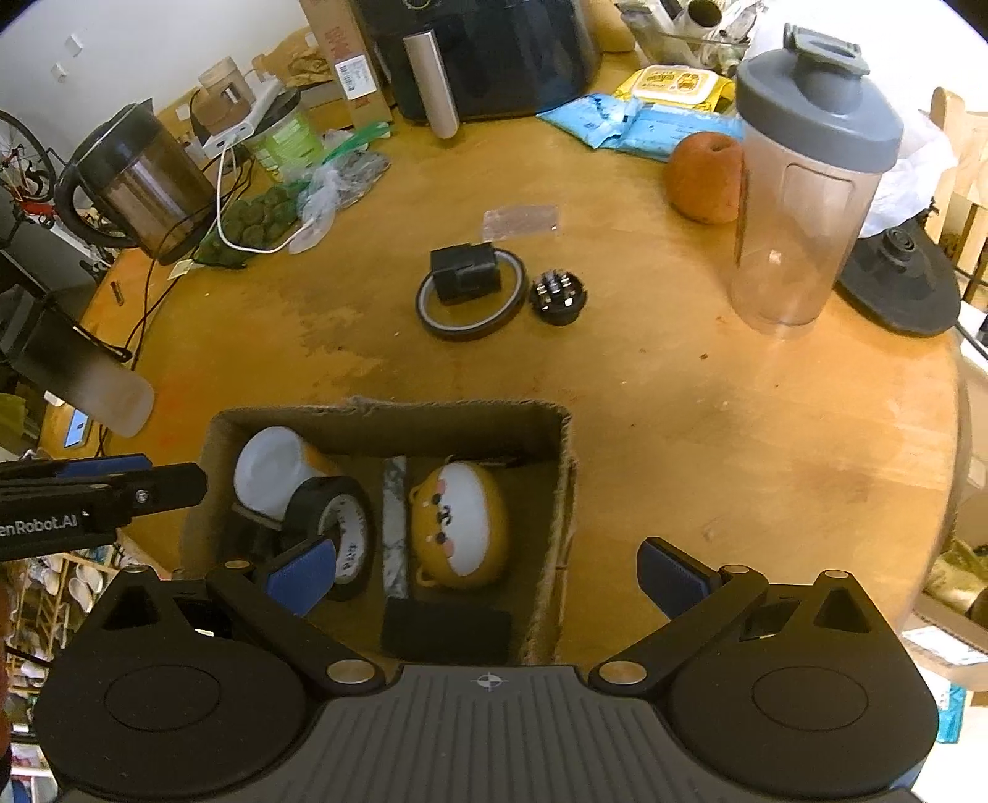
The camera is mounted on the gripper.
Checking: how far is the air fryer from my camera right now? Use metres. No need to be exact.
0.38
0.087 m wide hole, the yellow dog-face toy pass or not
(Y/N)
Y
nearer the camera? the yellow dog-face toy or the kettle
yellow dog-face toy
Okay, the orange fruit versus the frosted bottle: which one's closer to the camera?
orange fruit
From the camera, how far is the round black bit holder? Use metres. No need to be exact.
0.31
